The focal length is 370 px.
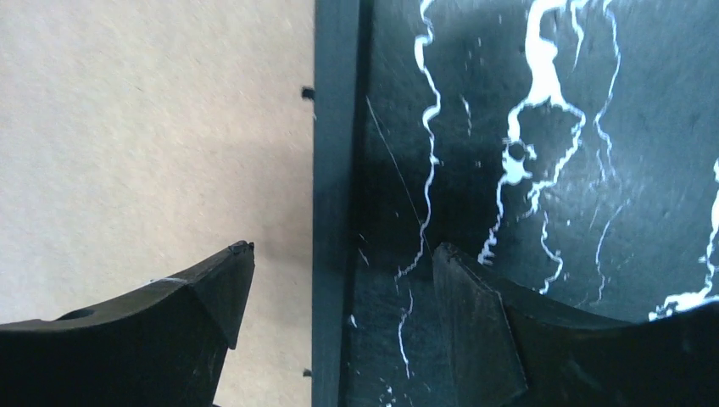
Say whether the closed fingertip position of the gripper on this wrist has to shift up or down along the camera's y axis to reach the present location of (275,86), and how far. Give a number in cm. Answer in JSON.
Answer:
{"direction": "up", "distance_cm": 6.5}

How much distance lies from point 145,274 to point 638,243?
0.235m

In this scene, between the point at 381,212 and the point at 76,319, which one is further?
the point at 381,212

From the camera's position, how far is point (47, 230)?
0.215 metres

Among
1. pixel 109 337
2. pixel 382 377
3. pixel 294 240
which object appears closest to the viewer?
pixel 109 337

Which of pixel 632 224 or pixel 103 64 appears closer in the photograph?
pixel 632 224

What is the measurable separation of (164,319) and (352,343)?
0.411 ft

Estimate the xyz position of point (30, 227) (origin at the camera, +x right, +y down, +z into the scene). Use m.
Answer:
(-0.200, 0.012, 0.220)

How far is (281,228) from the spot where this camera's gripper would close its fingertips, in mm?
35

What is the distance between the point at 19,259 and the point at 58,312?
4.3 centimetres

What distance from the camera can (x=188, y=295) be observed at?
0.093 m

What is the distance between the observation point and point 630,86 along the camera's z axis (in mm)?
113

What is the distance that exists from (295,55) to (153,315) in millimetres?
101

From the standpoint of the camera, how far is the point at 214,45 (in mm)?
142

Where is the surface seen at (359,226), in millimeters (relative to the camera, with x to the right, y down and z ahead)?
(0, 8, 161)

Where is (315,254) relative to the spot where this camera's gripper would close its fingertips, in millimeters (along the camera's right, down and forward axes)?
(-13, 4, 22)

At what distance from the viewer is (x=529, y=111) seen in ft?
0.405

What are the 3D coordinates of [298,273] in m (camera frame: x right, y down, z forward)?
(-0.030, 0.032, 0.178)

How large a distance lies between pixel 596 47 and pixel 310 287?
0.148m

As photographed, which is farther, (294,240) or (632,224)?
(294,240)

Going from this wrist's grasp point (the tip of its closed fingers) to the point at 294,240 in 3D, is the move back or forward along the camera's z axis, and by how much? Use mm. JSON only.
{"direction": "forward", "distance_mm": 21}

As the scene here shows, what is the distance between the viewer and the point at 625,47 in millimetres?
109

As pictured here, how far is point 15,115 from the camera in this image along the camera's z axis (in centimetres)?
18.5

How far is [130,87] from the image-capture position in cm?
15.8

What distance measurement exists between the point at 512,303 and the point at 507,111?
71 millimetres

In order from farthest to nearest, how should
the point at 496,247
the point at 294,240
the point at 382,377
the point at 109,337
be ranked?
the point at 382,377 → the point at 294,240 → the point at 496,247 → the point at 109,337

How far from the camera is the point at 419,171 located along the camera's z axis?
0.143m
